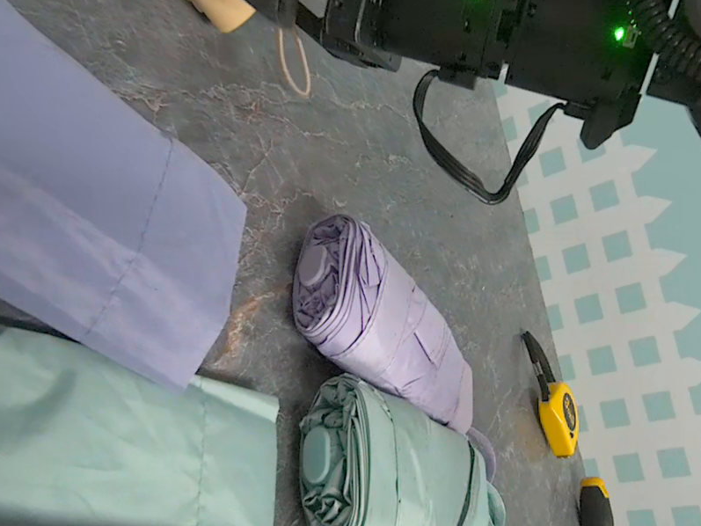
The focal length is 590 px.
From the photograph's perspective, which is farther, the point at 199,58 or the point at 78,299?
the point at 199,58

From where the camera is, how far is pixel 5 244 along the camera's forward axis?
171mm

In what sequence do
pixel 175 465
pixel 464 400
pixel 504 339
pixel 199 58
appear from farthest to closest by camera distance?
pixel 504 339
pixel 464 400
pixel 199 58
pixel 175 465

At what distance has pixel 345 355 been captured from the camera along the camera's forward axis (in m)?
0.29

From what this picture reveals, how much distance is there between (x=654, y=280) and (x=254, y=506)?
594 mm

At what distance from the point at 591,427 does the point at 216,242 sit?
61.7cm

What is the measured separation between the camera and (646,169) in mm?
680

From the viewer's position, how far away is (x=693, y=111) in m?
0.20

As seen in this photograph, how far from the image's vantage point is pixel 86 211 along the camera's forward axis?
184 millimetres

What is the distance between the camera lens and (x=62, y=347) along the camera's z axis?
0.611 feet

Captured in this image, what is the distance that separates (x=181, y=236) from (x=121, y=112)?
0.04 meters

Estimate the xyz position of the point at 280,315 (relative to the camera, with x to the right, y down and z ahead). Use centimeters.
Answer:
(-3.3, 2.4, 28.8)

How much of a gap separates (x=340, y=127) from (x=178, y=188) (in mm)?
193

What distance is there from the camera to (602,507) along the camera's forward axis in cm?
57.0

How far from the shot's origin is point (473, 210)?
568 millimetres

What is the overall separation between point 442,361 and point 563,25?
0.624 feet

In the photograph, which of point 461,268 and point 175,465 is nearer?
point 175,465

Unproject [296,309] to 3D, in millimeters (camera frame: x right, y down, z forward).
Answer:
(-25, 21, 288)

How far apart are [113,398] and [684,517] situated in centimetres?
66.7

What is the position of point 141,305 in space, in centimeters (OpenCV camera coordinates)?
(-6.6, 1.3, 19.3)

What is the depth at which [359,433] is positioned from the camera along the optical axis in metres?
0.25

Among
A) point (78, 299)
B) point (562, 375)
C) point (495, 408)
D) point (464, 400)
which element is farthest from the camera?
point (562, 375)

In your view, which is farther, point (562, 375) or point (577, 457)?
point (562, 375)
